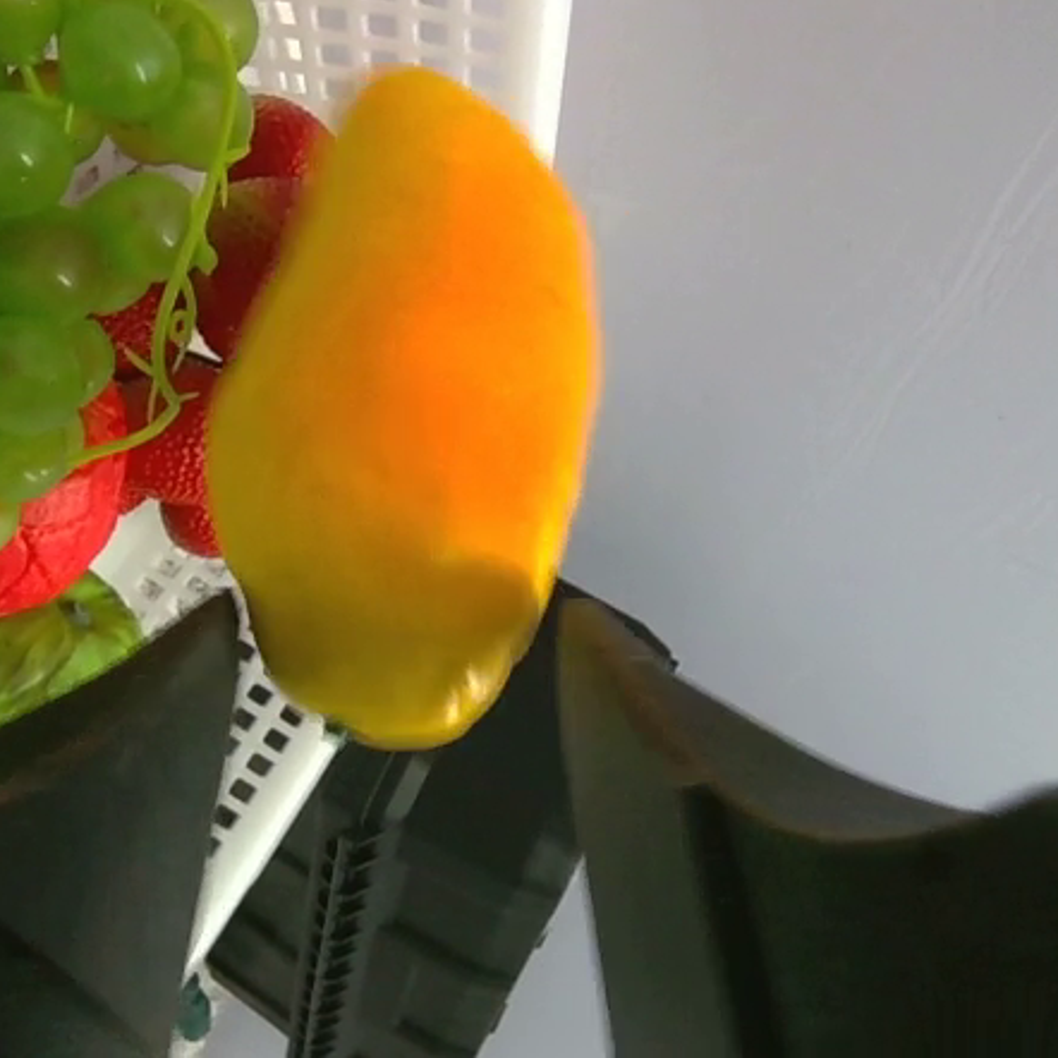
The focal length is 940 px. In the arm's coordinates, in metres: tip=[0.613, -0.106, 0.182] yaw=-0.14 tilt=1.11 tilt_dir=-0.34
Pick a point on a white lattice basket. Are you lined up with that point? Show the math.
White lattice basket: pixel (434, 3)
Where the gripper would land, going straight down: (74, 457)
Error right in the image ≈ 0.151 m
Error up in the image ≈ -0.004 m
Image right, in the arm's axes = (cos(yaw), sin(yaw)) = (cos(-0.14), sin(-0.14)) = (0.990, -0.140)
Image up, in the arm's axes = (-sin(yaw), cos(yaw)) = (0.140, 0.990)
Move = error right * image right + error up * image up = 0.151 * (0.990, -0.140) + (-0.004) * (0.140, 0.990) = (0.149, -0.025) m
New position = tip + move = (0.613, -0.106) + (0.149, -0.025) = (0.762, -0.131) m
Length of the move = sqrt(0.149^2 + (-0.025)^2) = 0.151 m
Lined up (within 0.02 m)? 0.151 >= 0.02, so no
